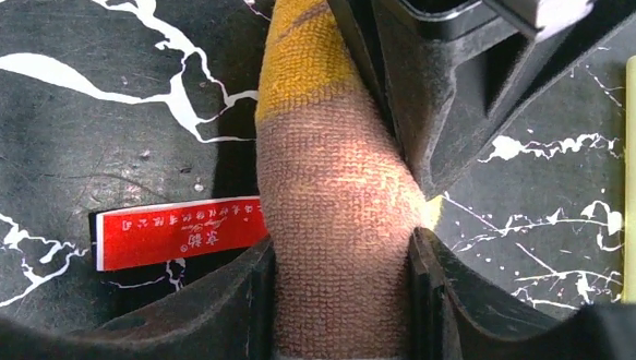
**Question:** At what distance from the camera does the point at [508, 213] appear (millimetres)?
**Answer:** 211 millimetres.

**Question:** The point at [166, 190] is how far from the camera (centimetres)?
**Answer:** 14.0 centimetres.

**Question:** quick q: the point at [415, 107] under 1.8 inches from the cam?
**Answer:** No.

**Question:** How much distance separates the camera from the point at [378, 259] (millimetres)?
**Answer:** 111 millimetres.

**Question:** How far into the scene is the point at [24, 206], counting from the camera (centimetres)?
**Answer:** 12.4 centimetres.

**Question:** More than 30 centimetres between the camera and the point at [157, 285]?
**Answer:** No.

